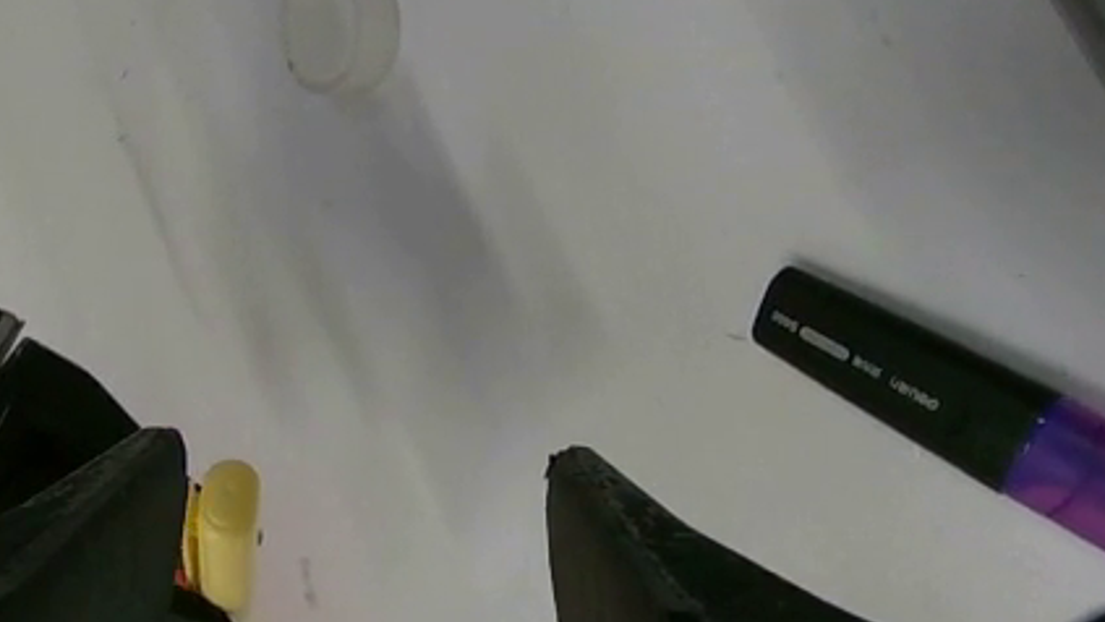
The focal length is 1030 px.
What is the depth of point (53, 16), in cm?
60.1
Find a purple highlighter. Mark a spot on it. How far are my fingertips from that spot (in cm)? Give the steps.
Where the fingertips would meet: pixel (360, 464), depth ≈ 14.9 cm
Purple highlighter: pixel (978, 419), depth ≈ 23.5 cm
Forward = object depth − fingertip depth = 23.5 − 14.9 = 8.6 cm
Right of the fingertips ≈ 13.9 cm
Down from the fingertips ≈ 0.0 cm
Total distance = √(forward² + right² + down²) = √(8.6² + 13.9² + 0.0²) = 16.3 cm
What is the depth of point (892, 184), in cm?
25.6
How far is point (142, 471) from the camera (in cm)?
12.9
